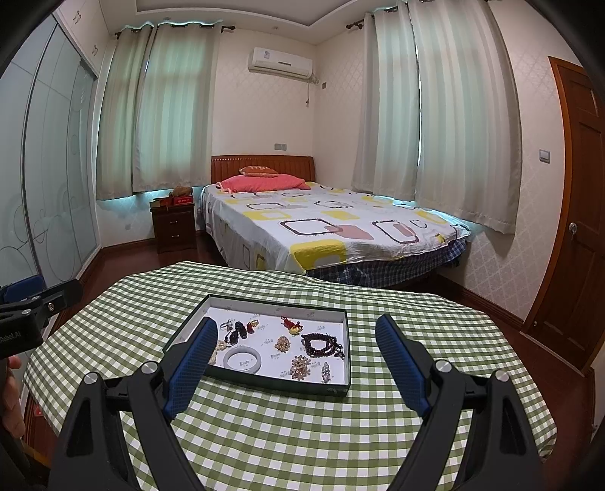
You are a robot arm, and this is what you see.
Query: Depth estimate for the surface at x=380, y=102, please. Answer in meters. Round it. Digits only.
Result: 1.7
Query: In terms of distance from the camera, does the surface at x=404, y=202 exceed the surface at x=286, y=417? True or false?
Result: true
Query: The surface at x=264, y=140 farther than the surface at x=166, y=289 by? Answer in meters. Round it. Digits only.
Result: 2.0
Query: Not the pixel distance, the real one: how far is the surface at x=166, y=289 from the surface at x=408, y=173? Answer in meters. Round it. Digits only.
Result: 1.9
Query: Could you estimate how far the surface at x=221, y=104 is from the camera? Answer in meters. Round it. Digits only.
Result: 2.2
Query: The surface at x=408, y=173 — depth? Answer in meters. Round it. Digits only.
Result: 1.7
